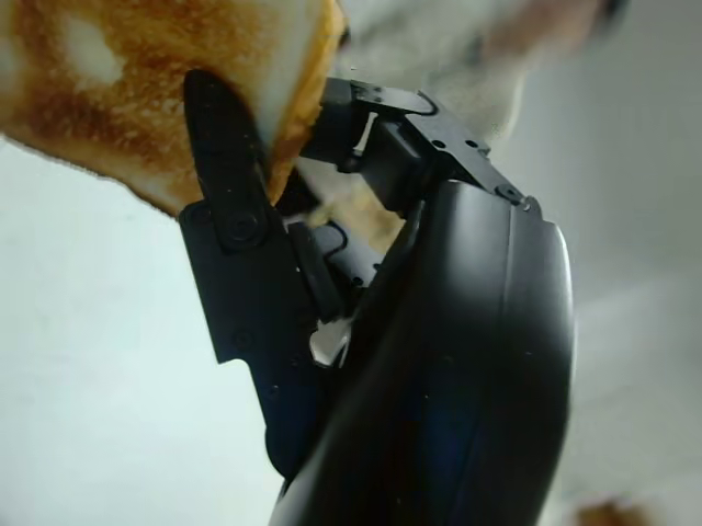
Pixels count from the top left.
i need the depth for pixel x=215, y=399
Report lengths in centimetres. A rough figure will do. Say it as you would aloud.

Thirty-eight centimetres.

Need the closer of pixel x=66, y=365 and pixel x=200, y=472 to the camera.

Pixel x=66, y=365.

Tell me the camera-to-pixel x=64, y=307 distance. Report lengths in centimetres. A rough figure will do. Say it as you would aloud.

Thirty centimetres.

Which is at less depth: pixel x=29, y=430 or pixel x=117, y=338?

Pixel x=29, y=430.

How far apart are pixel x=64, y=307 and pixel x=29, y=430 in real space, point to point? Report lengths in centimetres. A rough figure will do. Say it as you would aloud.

Eleven centimetres.

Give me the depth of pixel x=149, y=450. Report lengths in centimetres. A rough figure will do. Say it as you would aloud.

Thirty centimetres.

